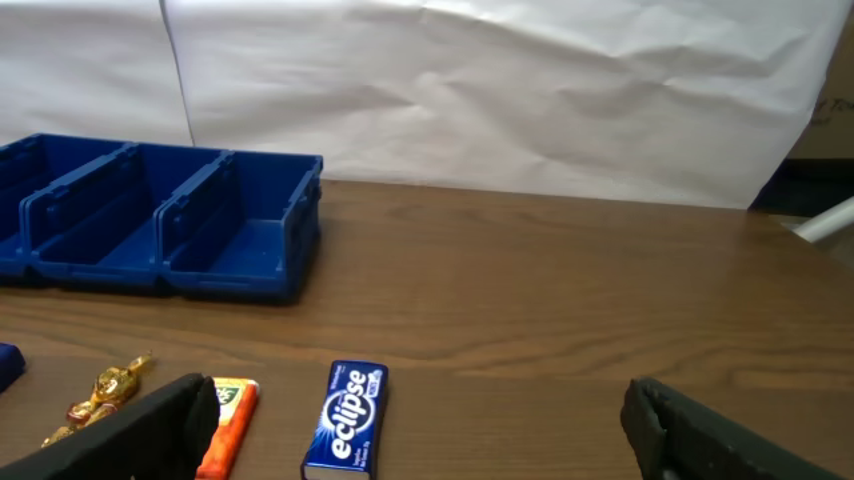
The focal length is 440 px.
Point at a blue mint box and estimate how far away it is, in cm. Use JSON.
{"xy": [344, 446], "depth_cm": 23.9}
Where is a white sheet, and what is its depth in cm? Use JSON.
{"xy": [618, 99], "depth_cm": 55.5}
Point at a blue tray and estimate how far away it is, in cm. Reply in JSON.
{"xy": [140, 215], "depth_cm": 45.5}
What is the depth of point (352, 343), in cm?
33.9
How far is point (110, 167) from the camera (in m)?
0.41
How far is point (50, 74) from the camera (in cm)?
55.7
